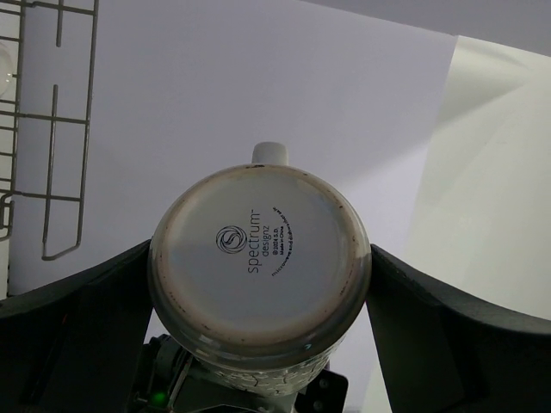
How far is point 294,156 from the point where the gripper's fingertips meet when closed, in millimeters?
631

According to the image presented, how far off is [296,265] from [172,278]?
39mm

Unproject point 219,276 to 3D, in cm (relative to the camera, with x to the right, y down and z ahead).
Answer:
(-1.7, 2.1, 10.5)

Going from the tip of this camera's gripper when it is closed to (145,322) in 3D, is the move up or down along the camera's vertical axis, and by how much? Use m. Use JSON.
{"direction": "down", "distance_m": 0.026}

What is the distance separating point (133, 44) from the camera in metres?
0.675

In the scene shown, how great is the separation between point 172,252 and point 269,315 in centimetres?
3.8

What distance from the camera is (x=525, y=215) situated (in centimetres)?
95.4

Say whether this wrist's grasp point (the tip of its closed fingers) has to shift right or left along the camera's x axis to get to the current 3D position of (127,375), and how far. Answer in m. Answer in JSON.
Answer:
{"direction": "left", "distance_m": 0.044}

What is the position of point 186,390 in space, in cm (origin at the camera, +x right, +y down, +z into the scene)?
(-5.4, 11.3, 20.7)

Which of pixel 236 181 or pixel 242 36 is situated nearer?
pixel 236 181

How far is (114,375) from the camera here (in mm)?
104

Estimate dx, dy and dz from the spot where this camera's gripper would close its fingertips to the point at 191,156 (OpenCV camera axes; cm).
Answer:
(-17.3, -13.2, 58.1)

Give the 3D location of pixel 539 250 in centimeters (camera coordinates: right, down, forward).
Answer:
(78.0, 12.4, 98.0)

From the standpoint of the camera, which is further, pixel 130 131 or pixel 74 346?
pixel 130 131

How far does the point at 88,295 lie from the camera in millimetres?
90

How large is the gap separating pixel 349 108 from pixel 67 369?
76.4 centimetres

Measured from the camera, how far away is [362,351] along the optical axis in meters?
0.918

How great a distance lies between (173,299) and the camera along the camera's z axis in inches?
4.05

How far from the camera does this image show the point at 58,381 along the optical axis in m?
0.078

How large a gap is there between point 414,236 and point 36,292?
0.949m

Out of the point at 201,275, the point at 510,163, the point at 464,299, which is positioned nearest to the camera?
the point at 464,299

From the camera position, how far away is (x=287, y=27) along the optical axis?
711mm

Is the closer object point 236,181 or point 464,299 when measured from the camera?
point 464,299

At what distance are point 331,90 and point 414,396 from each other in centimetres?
73.5

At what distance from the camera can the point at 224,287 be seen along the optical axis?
0.337 ft

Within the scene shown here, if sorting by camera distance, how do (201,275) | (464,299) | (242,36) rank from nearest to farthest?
(464,299) < (201,275) < (242,36)

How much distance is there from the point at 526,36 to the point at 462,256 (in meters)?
0.561
